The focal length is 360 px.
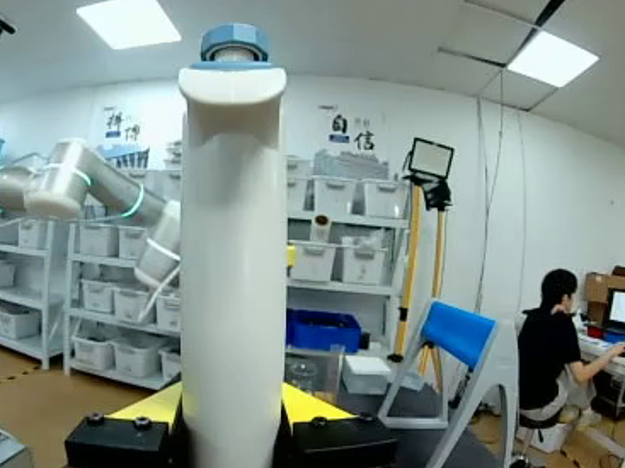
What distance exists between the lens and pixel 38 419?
139.8 centimetres

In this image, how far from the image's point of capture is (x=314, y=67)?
2.75 meters

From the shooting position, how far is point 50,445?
4.003 feet

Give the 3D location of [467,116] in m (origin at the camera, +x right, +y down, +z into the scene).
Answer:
(1.422, -1.035, 2.886)

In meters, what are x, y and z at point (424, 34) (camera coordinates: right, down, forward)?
(0.844, -1.358, 2.137)

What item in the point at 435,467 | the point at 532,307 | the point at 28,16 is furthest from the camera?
the point at 532,307

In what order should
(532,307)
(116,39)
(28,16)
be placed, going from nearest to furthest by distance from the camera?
1. (28,16)
2. (116,39)
3. (532,307)

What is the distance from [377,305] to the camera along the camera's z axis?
2722 millimetres

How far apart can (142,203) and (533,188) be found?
10.616 feet

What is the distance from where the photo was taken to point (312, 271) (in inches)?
84.90

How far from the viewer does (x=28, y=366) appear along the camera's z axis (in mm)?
2010

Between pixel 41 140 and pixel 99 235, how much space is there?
164.1 centimetres

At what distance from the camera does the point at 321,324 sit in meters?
2.53

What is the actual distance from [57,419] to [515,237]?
365.9 cm

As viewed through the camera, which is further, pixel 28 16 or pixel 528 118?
pixel 528 118

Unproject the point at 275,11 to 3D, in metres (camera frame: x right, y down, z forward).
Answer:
(-0.166, -1.454, 2.016)

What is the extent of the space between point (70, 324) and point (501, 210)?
371.3 centimetres

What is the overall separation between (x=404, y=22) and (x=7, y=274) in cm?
386.0

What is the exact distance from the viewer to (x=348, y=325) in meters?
2.44

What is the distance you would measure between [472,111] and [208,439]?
3.40 metres

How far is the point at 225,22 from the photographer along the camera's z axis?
2.13 metres

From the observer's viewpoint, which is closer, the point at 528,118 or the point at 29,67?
the point at 29,67
